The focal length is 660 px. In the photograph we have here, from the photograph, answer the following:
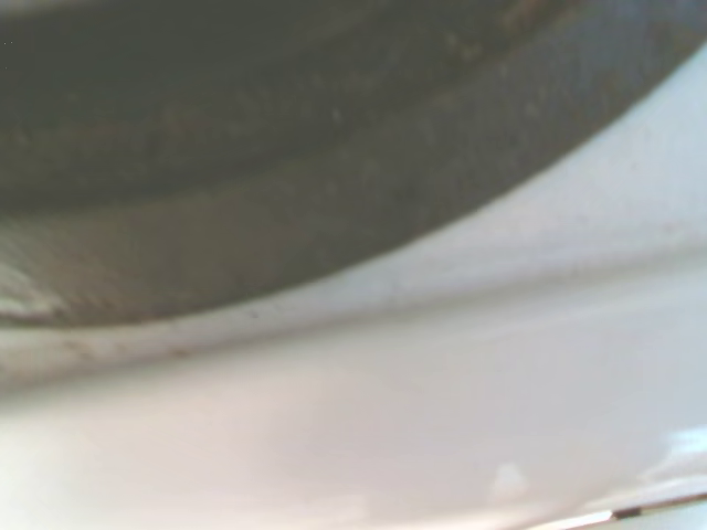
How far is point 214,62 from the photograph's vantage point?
7.8cm

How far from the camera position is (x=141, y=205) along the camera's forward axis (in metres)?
0.077

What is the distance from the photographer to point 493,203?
0.263 feet

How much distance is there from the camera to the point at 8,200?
0.252 feet

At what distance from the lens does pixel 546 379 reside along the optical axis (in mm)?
79

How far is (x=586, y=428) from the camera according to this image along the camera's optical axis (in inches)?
3.18

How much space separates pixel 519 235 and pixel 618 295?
1.4cm

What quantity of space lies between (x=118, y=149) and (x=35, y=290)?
0.019m

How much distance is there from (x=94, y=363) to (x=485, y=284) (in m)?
0.047

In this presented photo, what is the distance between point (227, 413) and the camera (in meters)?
0.077

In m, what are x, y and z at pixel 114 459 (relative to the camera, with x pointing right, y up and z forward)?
(-0.028, -0.022, 0.075)

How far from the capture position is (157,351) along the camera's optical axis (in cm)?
7.9

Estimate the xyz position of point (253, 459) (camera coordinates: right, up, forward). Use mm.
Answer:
(-13, -22, 77)

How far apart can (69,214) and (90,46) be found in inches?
0.77

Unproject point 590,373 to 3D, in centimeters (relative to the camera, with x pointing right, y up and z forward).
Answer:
(2.7, -1.2, 7.9)

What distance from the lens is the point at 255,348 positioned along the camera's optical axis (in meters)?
0.079
